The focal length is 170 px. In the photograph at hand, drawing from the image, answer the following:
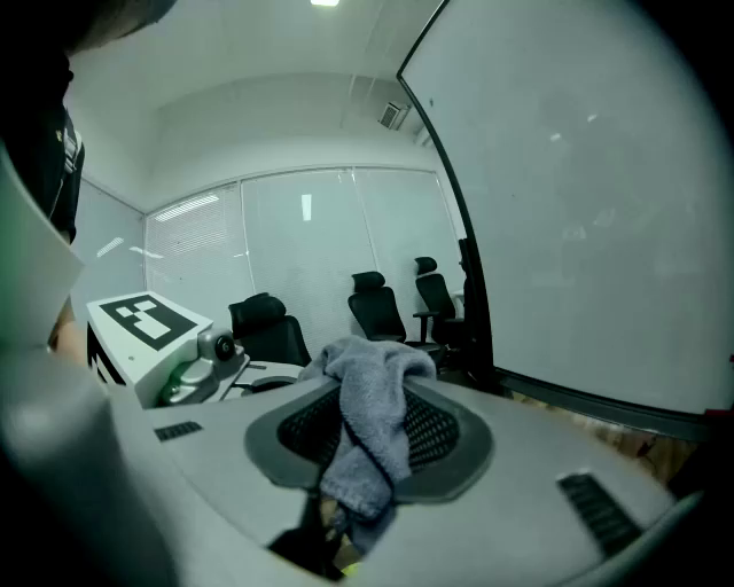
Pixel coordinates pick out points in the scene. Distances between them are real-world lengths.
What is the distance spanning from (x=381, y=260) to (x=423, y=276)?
18.01 inches

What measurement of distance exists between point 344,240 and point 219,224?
115.9 cm

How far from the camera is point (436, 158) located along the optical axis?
6.067 ft

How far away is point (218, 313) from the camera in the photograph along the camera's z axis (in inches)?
47.21

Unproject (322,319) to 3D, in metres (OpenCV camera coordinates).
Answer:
(-0.381, 0.256, 1.459)

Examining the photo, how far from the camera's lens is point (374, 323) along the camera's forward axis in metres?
1.35

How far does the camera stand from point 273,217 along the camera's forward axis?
4.436 ft

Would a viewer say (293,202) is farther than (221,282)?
Yes

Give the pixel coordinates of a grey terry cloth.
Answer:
(374, 396)

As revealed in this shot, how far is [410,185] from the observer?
175.0 cm

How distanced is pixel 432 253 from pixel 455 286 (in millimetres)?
478

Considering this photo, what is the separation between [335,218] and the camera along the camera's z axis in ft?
4.96

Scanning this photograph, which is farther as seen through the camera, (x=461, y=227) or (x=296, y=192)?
(x=461, y=227)

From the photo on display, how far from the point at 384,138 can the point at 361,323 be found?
6.922ft

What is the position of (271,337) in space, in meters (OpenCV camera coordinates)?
(-0.553, 0.277, 0.906)

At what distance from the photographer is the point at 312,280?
56.81 inches

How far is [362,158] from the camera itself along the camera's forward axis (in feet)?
5.20

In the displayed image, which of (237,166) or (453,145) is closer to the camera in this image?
(453,145)
